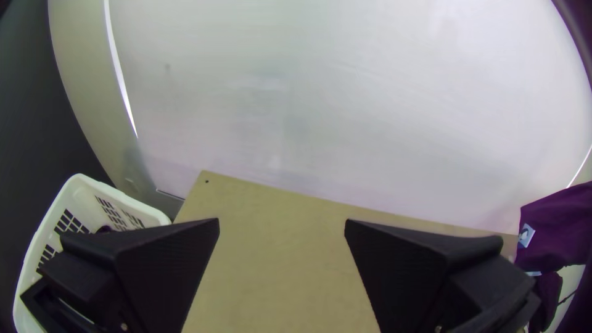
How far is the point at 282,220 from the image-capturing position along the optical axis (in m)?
0.376

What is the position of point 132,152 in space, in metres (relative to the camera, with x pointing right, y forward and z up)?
(-0.600, 0.709, 0.075)

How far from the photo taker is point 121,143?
0.695 meters

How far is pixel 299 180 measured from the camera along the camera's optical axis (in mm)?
575

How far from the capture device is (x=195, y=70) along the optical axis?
1.339 ft

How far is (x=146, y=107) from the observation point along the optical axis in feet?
1.701

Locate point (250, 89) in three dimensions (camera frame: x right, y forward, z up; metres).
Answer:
(-0.065, 0.420, 0.169)

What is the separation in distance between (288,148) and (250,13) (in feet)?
1.034

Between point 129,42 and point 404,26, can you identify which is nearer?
point 404,26

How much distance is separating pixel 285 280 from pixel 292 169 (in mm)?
307

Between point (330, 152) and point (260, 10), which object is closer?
point (260, 10)

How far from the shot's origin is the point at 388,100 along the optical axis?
14.24 inches

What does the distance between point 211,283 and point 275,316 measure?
0.111m

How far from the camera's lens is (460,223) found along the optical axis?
535mm

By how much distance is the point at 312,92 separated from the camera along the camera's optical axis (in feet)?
1.293

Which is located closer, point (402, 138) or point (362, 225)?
point (362, 225)

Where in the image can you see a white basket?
(89, 201)

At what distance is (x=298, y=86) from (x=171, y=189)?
0.697 metres
